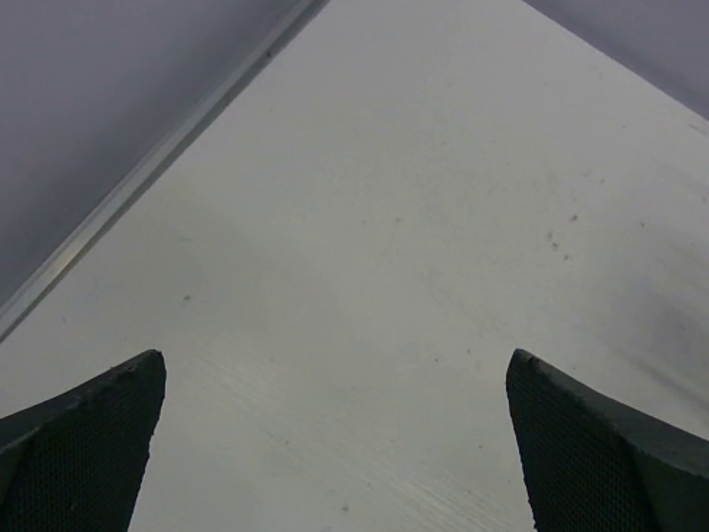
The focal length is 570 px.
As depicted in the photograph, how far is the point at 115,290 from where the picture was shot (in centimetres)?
41.9

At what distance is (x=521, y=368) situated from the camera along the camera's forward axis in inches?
5.22

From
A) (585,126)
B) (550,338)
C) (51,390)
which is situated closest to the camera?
(51,390)

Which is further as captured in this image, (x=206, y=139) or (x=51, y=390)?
(x=206, y=139)

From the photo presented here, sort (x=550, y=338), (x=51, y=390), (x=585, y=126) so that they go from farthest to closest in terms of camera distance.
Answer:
(x=585, y=126), (x=550, y=338), (x=51, y=390)

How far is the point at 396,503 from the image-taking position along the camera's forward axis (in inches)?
15.40

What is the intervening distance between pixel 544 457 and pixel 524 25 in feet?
1.92

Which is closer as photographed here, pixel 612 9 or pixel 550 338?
pixel 550 338

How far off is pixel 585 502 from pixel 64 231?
0.46 metres

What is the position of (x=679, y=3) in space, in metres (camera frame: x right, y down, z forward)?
(0.309, -0.249, 0.544)

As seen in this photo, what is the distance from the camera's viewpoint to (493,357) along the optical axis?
17.64 inches

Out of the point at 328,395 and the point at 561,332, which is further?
the point at 561,332

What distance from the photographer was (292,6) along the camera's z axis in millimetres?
577

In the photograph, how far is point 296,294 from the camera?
1.448 feet

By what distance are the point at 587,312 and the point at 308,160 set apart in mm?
273

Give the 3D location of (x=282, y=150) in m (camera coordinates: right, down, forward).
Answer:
(-0.062, -0.099, 0.492)

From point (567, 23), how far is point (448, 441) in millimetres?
465

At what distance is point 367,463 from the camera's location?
39.9 centimetres

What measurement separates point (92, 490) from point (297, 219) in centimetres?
36.5

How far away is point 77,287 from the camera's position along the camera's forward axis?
1.364 feet

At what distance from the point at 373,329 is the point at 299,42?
0.28 meters

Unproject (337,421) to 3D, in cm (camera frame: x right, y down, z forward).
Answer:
(-1.3, 11.3, 40.8)

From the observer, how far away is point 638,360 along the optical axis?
0.47 meters
